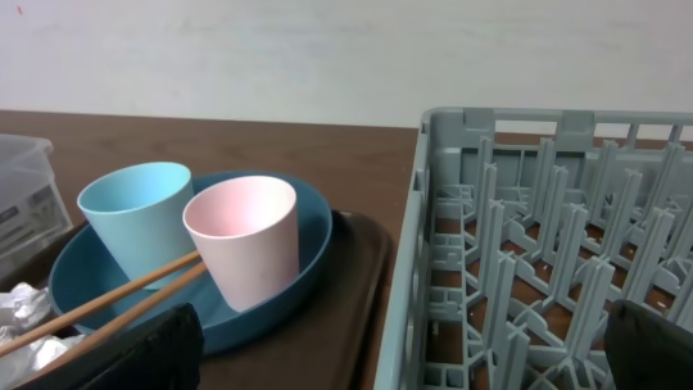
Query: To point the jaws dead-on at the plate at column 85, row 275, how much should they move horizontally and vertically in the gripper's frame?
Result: Left: 0.232 meters and down: 0.117 meters.
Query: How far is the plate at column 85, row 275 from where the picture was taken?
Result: ~0.308 meters.
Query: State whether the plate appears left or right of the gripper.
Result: Left.
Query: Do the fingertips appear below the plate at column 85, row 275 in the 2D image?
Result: Yes.
